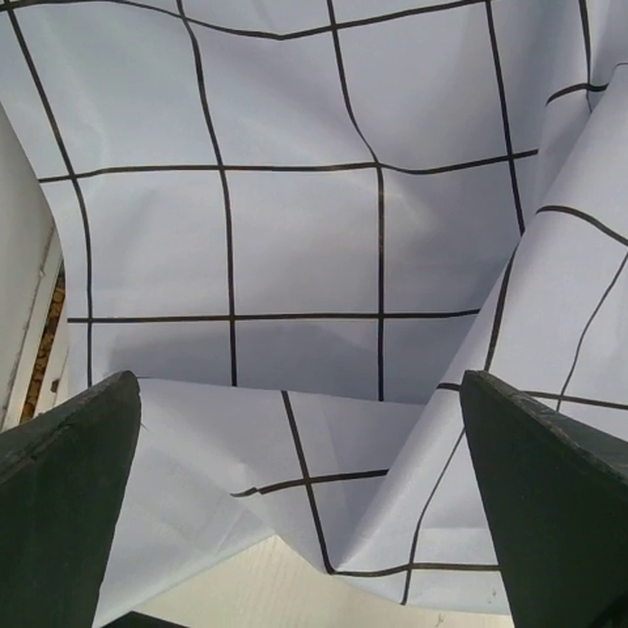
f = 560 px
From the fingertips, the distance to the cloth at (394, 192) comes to 18.3 centimeters.
